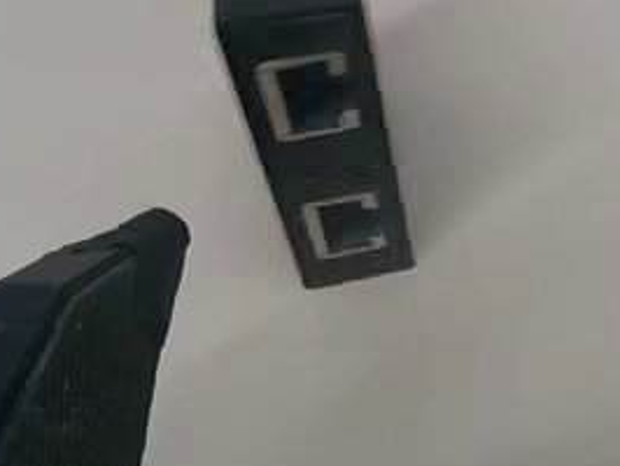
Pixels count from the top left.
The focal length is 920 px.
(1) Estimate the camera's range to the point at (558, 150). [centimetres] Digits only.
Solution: 15.5
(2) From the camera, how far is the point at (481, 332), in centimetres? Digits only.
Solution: 13.6
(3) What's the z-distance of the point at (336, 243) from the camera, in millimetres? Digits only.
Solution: 143
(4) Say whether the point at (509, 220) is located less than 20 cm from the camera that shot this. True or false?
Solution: true
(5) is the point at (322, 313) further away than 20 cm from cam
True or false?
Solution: false
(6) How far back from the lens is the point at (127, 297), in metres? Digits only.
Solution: 0.087
